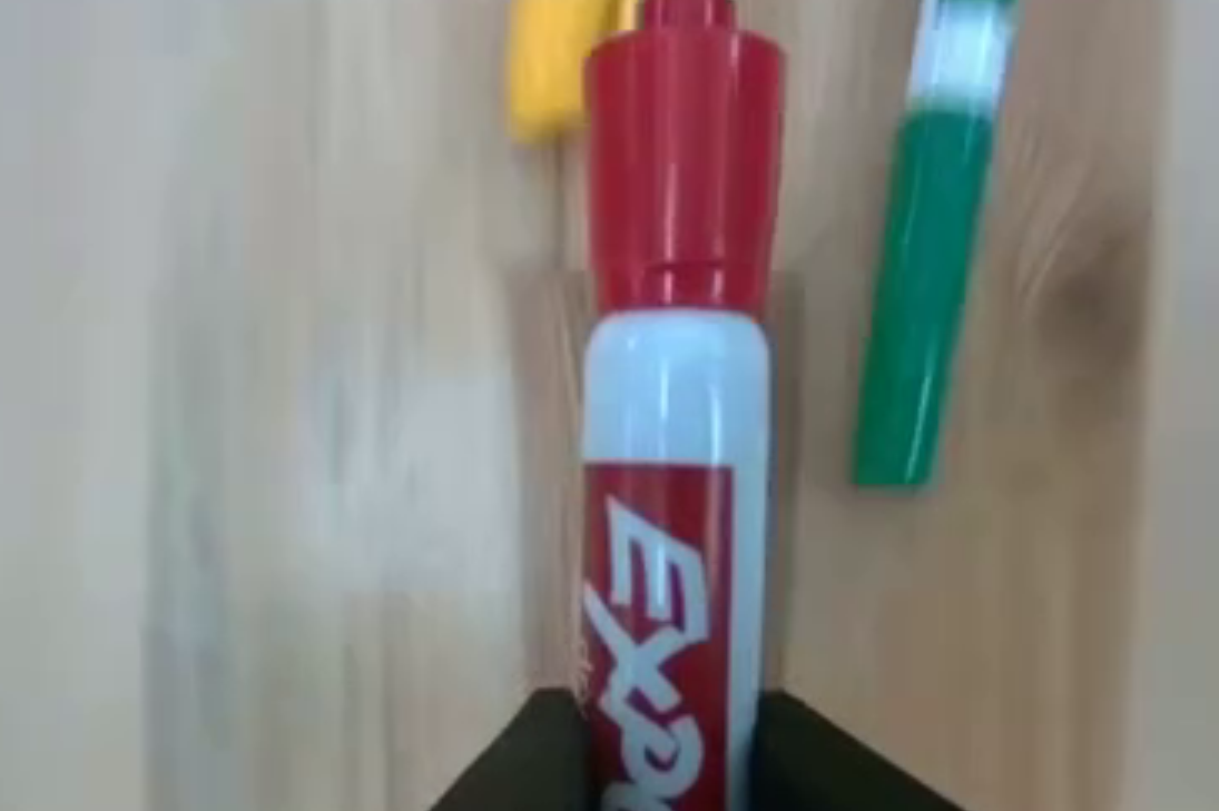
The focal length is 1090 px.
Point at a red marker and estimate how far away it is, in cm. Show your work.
Location: (679, 78)
Edges: (587, 567), (763, 571)
Size in pixels = √((763 − 587)² + (571 − 567)²) = 176 px
Real size ≈ 1.5 cm
Depth = focal length × real size ÷ size in pixels = 1090 × 1.5 ÷ 176 = 9.3 cm
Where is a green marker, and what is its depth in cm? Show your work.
Location: (970, 5)
Edges: (891, 209), (976, 225)
Size in pixels = √((976 − 891)² + (225 − 209)²) = 86 px
Real size ≈ 1.0 cm
Depth = focal length × real size ÷ size in pixels = 1090 × 1.0 ÷ 86 = 12.7 cm
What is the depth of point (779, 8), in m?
0.14
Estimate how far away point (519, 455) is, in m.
0.14
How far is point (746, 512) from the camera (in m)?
0.09
